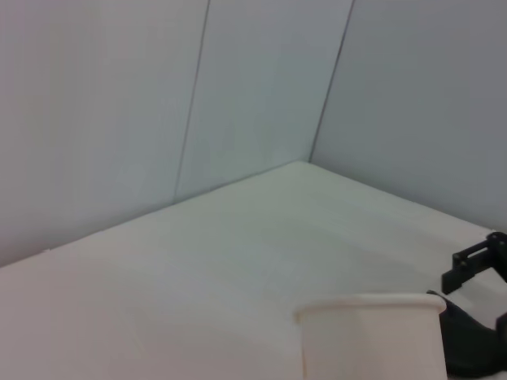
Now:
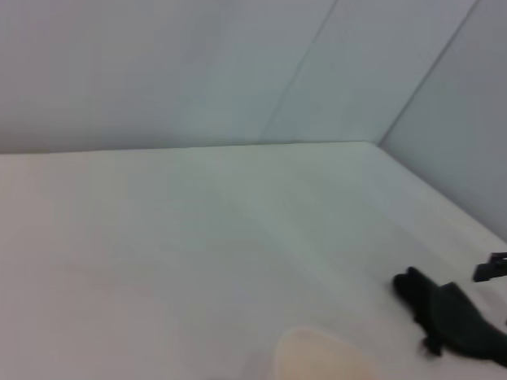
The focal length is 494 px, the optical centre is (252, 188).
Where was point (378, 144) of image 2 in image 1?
[308, 159]
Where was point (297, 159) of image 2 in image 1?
[223, 206]
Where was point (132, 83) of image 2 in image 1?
out of view
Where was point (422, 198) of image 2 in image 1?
[369, 202]
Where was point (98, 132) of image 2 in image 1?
out of view
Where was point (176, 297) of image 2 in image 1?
out of view
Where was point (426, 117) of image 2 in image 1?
[345, 118]
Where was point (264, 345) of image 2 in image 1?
out of view
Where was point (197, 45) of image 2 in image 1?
[48, 120]
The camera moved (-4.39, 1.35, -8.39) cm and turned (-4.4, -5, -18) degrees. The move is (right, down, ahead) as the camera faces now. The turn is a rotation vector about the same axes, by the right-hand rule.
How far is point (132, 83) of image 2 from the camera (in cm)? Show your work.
Same point in image 1: out of view, so can't triangulate
Depth ≈ 46.2 cm
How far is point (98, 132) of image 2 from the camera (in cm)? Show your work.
Same point in image 1: out of view, so can't triangulate
Depth ≈ 47.5 cm
